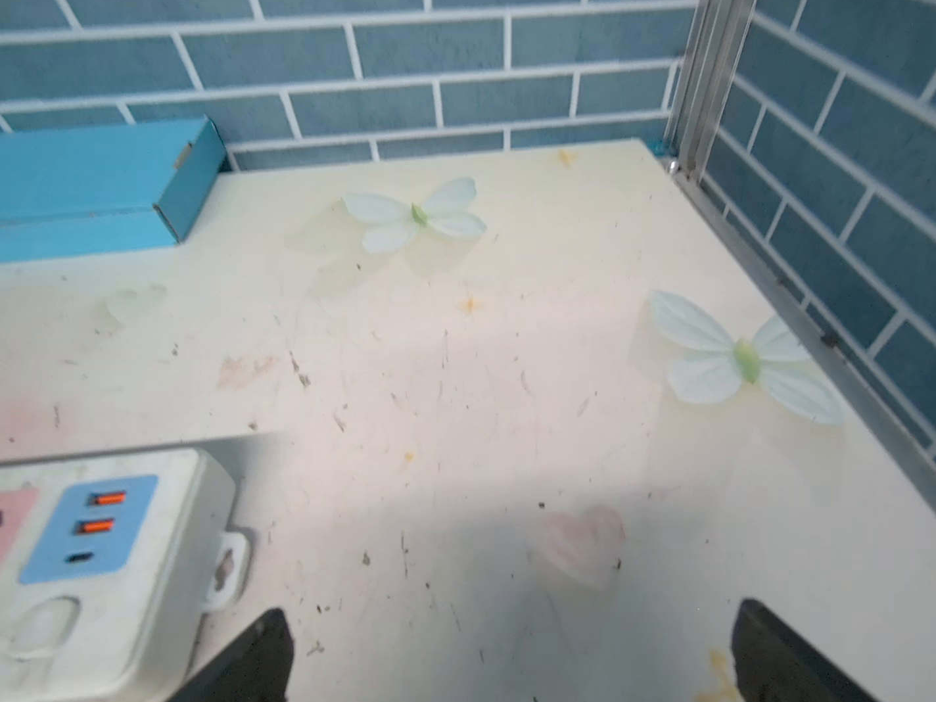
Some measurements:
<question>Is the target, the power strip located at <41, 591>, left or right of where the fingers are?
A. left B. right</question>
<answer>A.</answer>
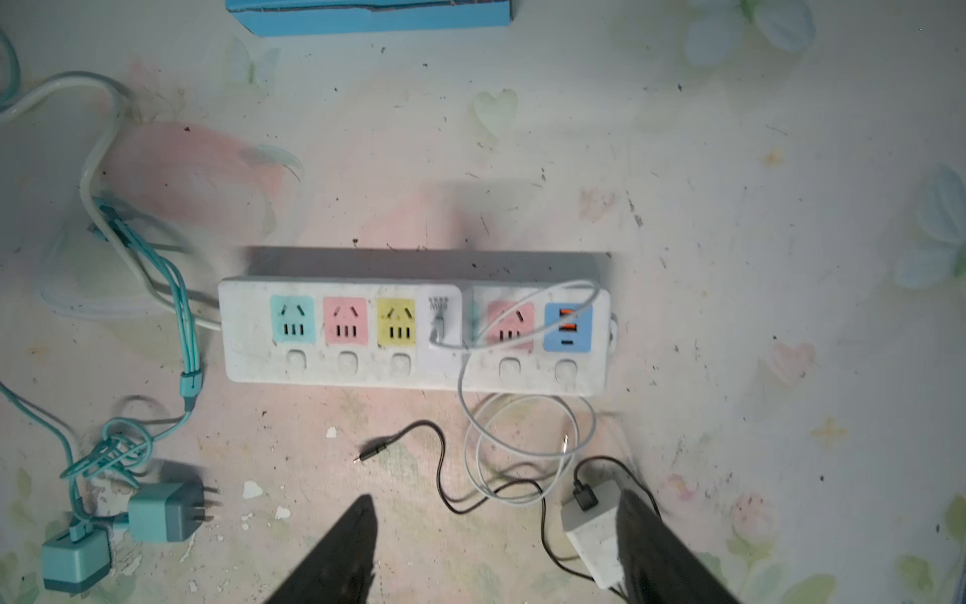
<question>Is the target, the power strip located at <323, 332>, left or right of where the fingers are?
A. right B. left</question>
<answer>B.</answer>
